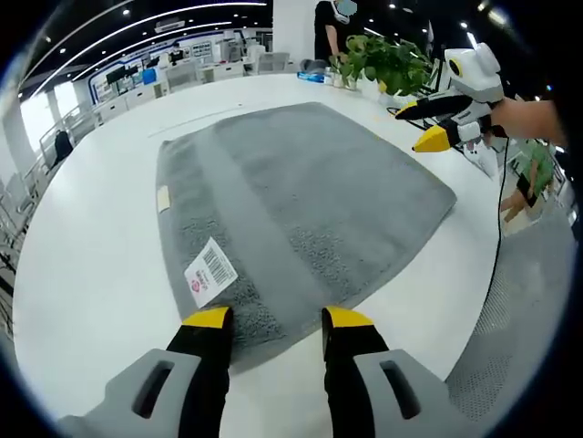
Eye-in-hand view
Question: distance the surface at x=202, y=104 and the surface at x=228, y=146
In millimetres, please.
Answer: Estimated: 336 mm.

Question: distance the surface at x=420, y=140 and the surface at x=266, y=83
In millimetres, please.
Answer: Estimated: 705 mm.

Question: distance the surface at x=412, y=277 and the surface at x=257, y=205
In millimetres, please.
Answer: Estimated: 161 mm.

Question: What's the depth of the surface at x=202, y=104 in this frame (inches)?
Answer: It's 17.5 in away.

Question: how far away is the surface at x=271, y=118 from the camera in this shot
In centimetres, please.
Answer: Depth: 33.3 cm.

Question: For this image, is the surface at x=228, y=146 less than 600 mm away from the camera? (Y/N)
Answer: Y.

